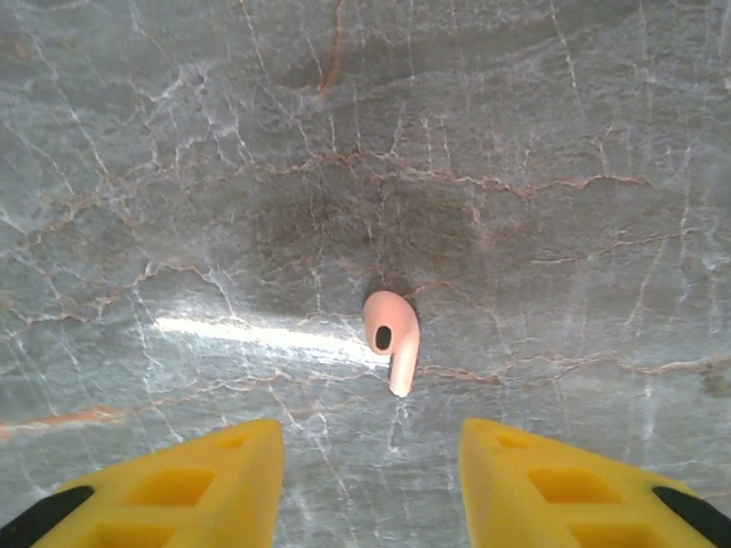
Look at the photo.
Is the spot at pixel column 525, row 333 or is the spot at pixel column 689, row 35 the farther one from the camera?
The spot at pixel column 525, row 333

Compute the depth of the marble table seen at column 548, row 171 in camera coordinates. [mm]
108 millimeters

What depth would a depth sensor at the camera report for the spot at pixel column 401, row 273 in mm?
116 millimeters

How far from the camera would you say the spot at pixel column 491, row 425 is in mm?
85 millimeters

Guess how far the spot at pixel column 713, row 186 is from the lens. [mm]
111 millimeters

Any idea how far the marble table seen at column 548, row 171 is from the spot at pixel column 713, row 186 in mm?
43 millimeters

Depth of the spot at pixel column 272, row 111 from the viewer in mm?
101 millimeters

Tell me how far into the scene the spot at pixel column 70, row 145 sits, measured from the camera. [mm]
103 millimeters

